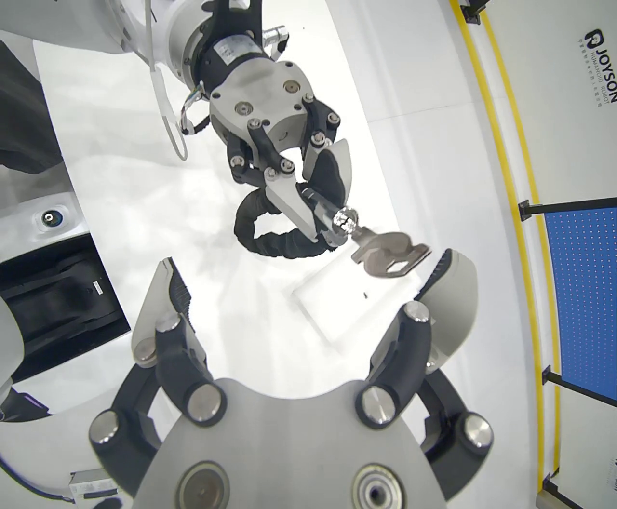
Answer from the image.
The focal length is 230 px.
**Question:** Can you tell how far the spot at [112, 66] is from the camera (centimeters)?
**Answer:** Depth: 38.4 centimeters.

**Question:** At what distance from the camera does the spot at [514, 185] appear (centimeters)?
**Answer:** Maybe 162.0 centimeters.

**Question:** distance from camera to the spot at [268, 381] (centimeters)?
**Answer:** Somewhere near 47.1 centimeters.

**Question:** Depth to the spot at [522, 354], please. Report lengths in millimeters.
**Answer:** The camera is 1703 millimeters from the spot at [522, 354].

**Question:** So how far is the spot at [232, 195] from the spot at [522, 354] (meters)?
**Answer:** Close to 2.539 meters.

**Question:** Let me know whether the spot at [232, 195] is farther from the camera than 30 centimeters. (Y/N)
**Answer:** Y.

